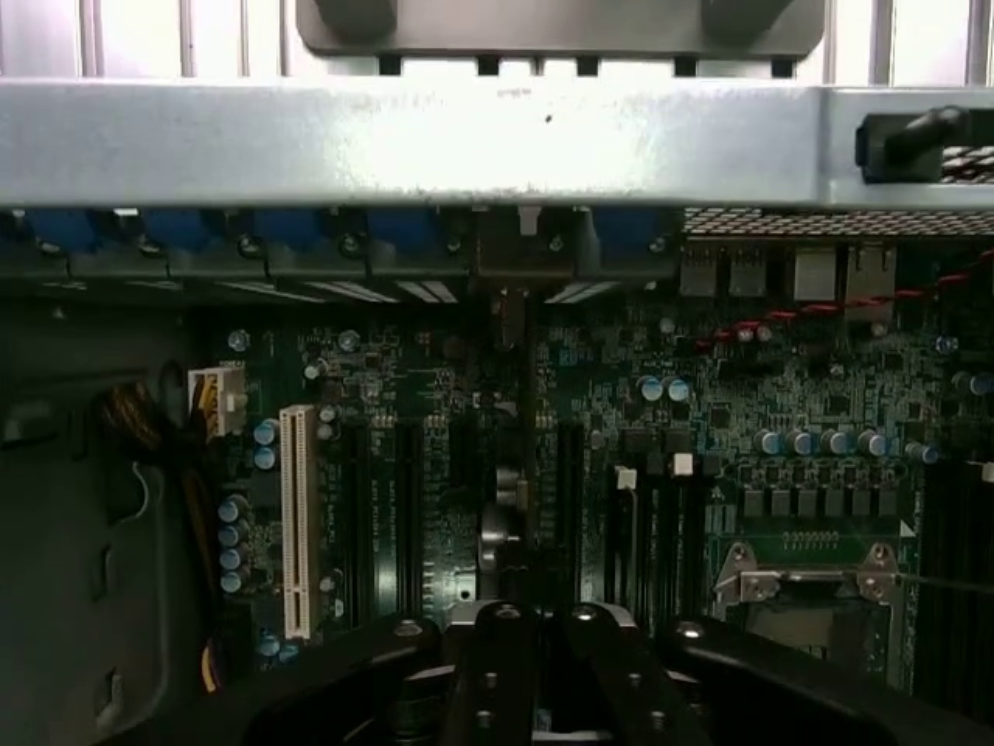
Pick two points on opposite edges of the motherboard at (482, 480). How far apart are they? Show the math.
Real span ≈ 27.7 cm
Edges: (224, 488), (935, 468)
Span in pixels = √((935 - 224)² + (488 - 468)²) = 711 px
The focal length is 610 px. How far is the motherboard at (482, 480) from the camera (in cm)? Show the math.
Distance from the camera = focal length × real span / span in pixels = 610 × 27.7 / 711 = 23.8 cm
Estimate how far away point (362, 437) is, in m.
0.232
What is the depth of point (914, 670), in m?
0.242
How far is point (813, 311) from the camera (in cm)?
22.9
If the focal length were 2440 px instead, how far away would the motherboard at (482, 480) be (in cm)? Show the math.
Distance from the camera = focal length × real span / span in pixels = 2440 × 27.7 / 711 = 95.1 cm
